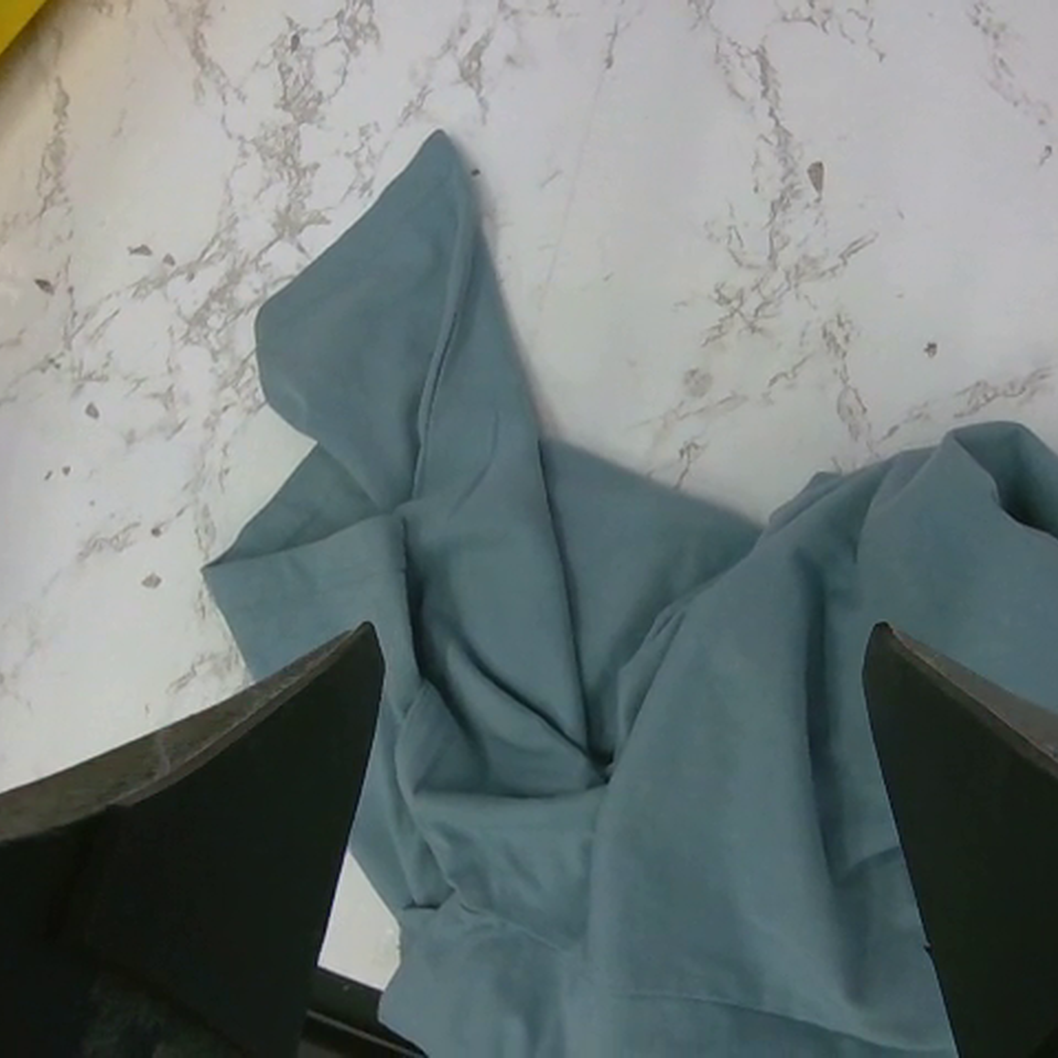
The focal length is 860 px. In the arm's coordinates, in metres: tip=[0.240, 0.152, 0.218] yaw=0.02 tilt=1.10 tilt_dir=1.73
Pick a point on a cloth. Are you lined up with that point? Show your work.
Cloth: at (622, 838)
Where the gripper would land if lowered straight down: (739, 686)
Gap right in the image ≈ -0.044 m
Gap up in the image ≈ -0.052 m
Image right, in the arm's axes = (cos(yaw), sin(yaw)) = (cos(0.02), sin(0.02)) = (1.000, 0.020)
Image up, in the arm's axes = (-sin(yaw), cos(yaw)) = (-0.020, 1.000)
Move = gap right × image right + gap up × image up = -0.044 × (1.000, 0.020) + (-0.052) × (-0.020, 1.000) = (-0.043, -0.053) m
New position = tip + move = (0.240, 0.152) + (-0.043, -0.053) = (0.197, 0.099) m
Distance to move = √((-0.043)² + (-0.053)²) = 0.068 m
Lined up (within 0.02 m)? 0.068 ≥ 0.02, so no
